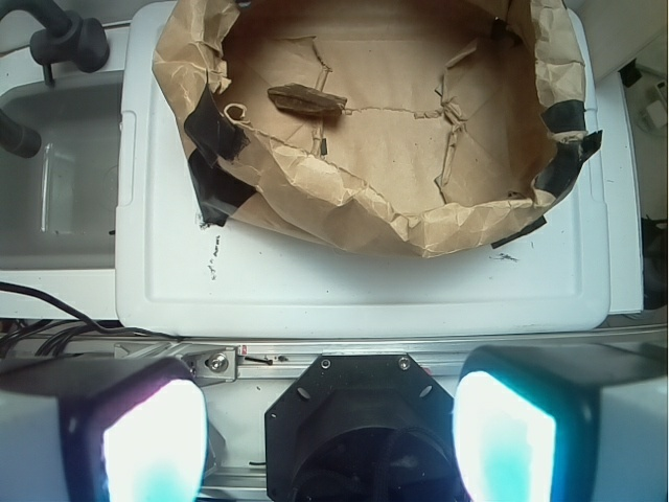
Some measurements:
(1) Where in the image can you see the bark chip? (Use 'n/a' if it's out of view.)
Solution: (306,99)
(2) Give me the depth of pixel (30,116). (in meters) Digits only.
Solution: 0.29
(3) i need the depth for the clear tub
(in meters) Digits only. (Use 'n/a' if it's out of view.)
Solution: n/a
